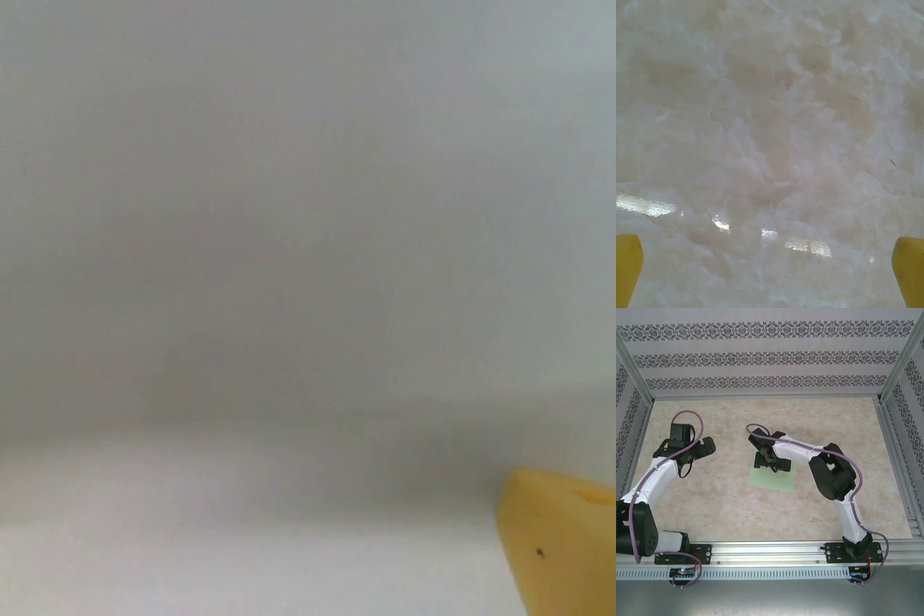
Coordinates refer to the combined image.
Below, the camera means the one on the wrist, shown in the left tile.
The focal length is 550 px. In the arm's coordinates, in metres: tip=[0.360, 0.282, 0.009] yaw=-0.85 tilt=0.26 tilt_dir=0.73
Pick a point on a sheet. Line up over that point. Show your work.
Sheet: at (232, 230)
Where the gripper would land: (235, 489)
Error right in the image ≈ 0.000 m
Error up in the image ≈ 0.045 m
Image right, in the arm's axes = (cos(yaw), sin(yaw)) = (cos(-0.85), sin(-0.85)) = (0.660, -0.751)
Image up, in the arm's axes = (-sin(yaw), cos(yaw)) = (0.751, 0.660)
Move = error right × image right + error up × image up = 0.000 × (0.660, -0.751) + 0.045 × (0.751, 0.660) = (0.034, 0.030) m
New position = tip + move = (0.360, 0.282) + (0.034, 0.030) = (0.394, 0.312) m
Distance to move = √(0.034² + 0.030²) = 0.045 m
Lined up before moving (within 0.02 m)? 0.045 ≥ 0.02, so no
